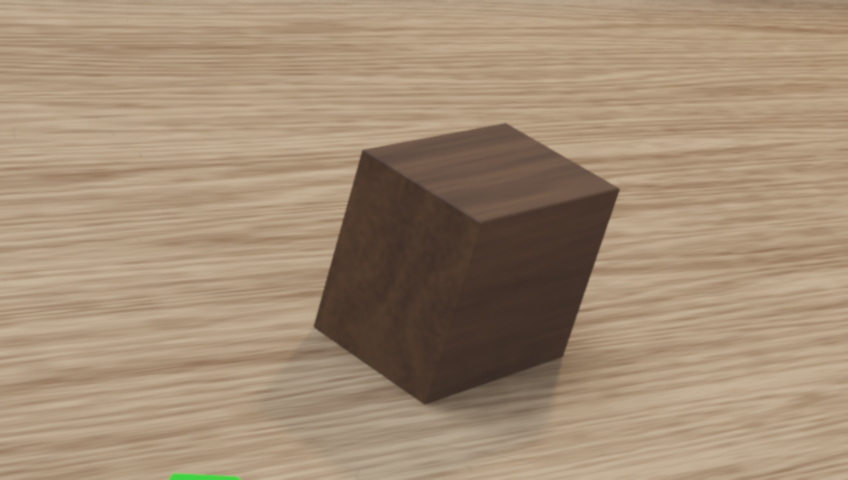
Q1. Okay, the spot at (736, 35) versus the spot at (33, 256): which one's closer to the camera?
A1. The spot at (33, 256).

Q2. In terms of depth, which comes first from the camera: the block located at (463, 258) or the spot at (802, 376)?
A2. The block located at (463, 258).

Q3. Say how far the block located at (463, 258) is from the spot at (308, 41).
A3. 0.329 m.

Q4. If you measured straight from the spot at (538, 383) to the spot at (102, 367) with a ruler, what would you get?
A4. 0.157 m.

Q5. Between the spot at (538, 383) and the spot at (308, 41), which is at greater depth?
A5. The spot at (308, 41).

